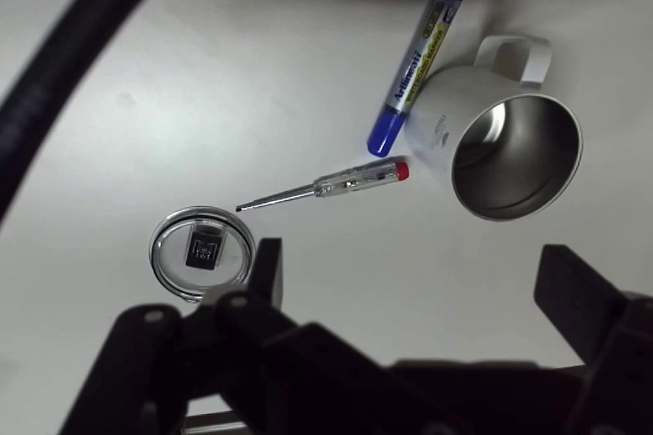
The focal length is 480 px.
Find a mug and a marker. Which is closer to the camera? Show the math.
Mug: pixel (492, 133), depth: about 37.9 cm
Marker: pixel (446, 0), depth: about 32.3 cm
Compare the depths: 32.3 < 37.9
Closer: marker
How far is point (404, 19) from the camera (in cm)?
33.9
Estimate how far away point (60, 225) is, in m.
0.37
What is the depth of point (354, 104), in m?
0.36
